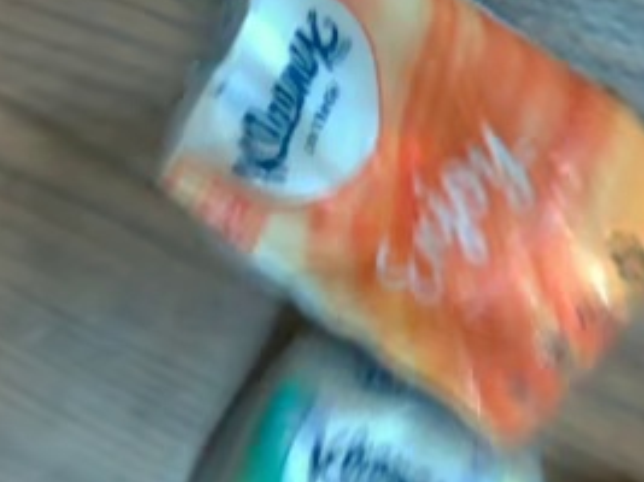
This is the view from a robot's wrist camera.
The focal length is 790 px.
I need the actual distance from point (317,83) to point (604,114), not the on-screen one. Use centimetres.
Approximately 4.0 cm.
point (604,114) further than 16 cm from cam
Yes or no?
No.
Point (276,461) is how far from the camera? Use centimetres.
Approximately 13.4 cm.
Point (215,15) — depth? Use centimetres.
Approximately 13.9 cm.
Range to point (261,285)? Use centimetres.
Approximately 15.3 cm.
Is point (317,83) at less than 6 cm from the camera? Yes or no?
No.
